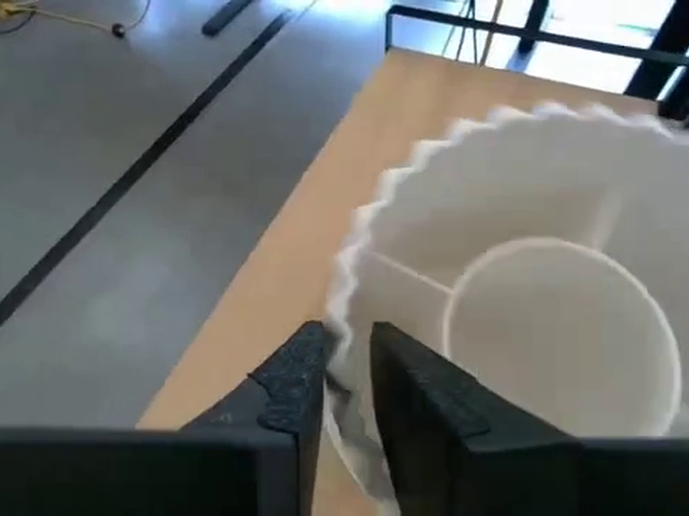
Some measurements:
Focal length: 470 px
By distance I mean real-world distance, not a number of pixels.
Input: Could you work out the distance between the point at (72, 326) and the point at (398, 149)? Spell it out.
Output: one thousand one hundred sixty-five millimetres
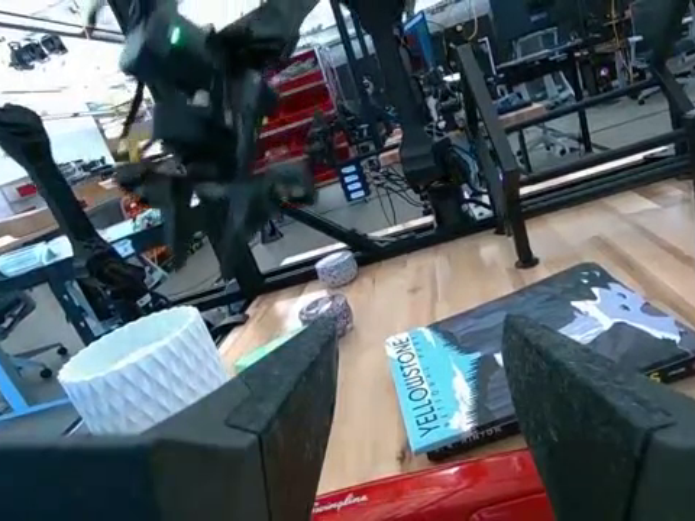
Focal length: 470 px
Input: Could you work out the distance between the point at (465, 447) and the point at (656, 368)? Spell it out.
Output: one hundred forty-one millimetres
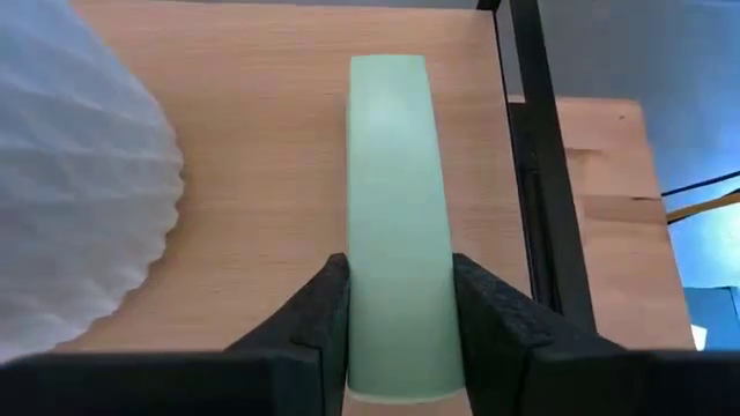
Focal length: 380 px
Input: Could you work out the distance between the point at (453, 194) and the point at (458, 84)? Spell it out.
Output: fifty-three millimetres
